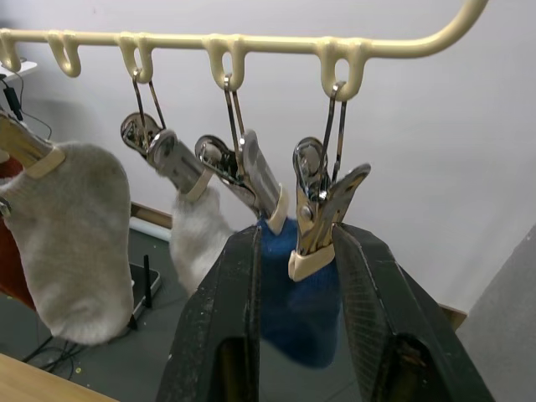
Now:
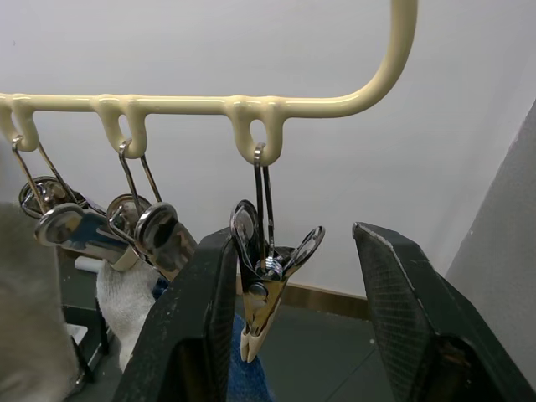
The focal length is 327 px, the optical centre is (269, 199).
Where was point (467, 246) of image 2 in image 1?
[521, 253]
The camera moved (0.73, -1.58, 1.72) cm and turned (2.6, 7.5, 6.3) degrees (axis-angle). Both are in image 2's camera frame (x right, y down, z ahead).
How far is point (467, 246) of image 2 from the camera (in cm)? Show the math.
Match in image 1: (521, 253)
Lens distortion: small
Without the rotation = (521, 253) rotated by (-2.6, -7.5, -6.3) degrees = (465, 239)
Shift in y = 239 - 246 = -7 px, too small to triangulate
Depth by eye ≈ 79.3 cm
